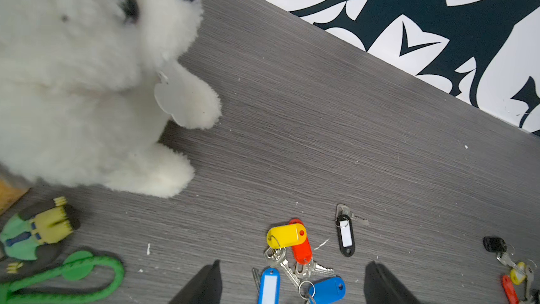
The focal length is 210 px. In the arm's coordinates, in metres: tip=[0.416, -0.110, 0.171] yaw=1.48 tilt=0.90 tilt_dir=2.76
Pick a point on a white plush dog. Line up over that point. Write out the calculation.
White plush dog: pixel (80, 37)
Going straight down, the gripper lands at: (241, 260)
Offset right in the picture ≈ -0.094 m
Offset up in the picture ≈ 0.087 m
Picture right, in the arm's axes = (cos(yaw), sin(yaw)) = (cos(1.48), sin(1.48)) = (0.091, 0.996)
Picture up, in the arm's axes = (-sin(yaw), cos(yaw)) = (-0.996, 0.091)
Move = offset right · picture right + offset up · picture up = -0.094 · (0.091, 0.996) + 0.087 · (-0.996, 0.091) = (-0.095, -0.086) m
Goal = tip + move = (0.416, -0.110) + (-0.095, -0.086) = (0.321, -0.196) m
Length of the move = √((-0.095)² + (-0.086)²) = 0.128 m
Lined up before the move (within 0.02 m)? 0.128 ≥ 0.02, so no
